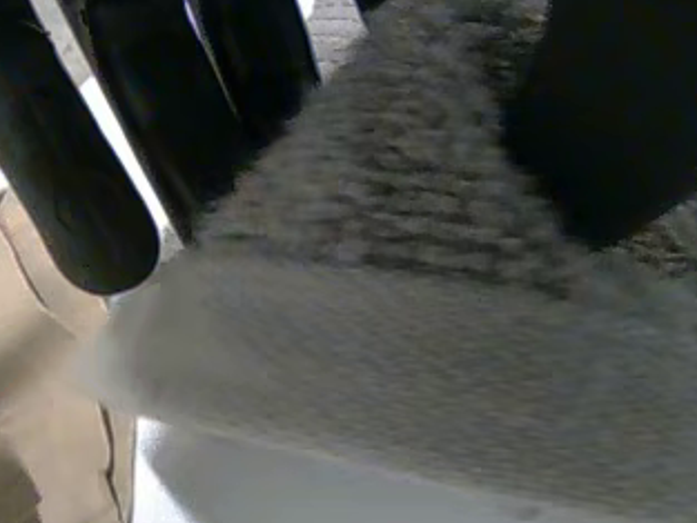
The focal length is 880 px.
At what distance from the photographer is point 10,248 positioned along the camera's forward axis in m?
0.24

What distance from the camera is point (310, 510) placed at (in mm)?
153

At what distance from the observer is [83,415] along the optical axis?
0.21 metres

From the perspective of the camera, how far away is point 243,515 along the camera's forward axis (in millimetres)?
161

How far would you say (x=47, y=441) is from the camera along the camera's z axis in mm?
207

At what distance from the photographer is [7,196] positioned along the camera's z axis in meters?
0.26

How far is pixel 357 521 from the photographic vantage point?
0.15 m

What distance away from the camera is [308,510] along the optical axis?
0.15 meters
